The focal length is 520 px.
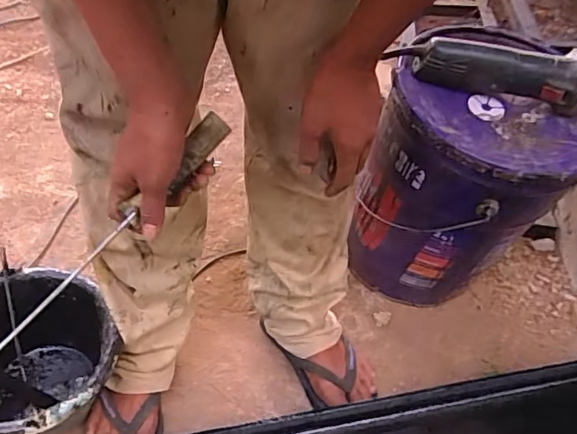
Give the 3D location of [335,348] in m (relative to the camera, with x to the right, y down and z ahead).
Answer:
(0.072, 0.209, 0.828)

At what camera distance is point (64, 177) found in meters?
1.14

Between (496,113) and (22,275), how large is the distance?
0.70 m

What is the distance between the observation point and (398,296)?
0.94 m

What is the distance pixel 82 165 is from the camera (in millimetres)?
619

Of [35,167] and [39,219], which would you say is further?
[35,167]

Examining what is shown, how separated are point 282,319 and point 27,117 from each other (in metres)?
0.93

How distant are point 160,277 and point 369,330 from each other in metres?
0.39

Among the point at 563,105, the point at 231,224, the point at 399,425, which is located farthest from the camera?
the point at 231,224

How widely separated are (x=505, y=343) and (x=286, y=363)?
1.231 ft

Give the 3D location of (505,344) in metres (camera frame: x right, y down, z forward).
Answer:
(0.363, 0.217, 0.918)

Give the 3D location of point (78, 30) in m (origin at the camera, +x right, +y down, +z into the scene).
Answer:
(-0.207, -0.182, 0.503)

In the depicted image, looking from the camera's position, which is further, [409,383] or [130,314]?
[409,383]

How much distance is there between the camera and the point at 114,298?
0.67m

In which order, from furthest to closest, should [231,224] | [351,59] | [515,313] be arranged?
1. [231,224]
2. [515,313]
3. [351,59]

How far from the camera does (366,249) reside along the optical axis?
3.038 feet

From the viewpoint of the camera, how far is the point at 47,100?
4.473 feet

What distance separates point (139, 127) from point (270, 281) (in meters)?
0.41

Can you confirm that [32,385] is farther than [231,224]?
No

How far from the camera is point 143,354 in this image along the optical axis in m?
0.73

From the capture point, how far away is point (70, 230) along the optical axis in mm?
1012

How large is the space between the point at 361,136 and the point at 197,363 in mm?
490

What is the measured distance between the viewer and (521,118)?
0.74m
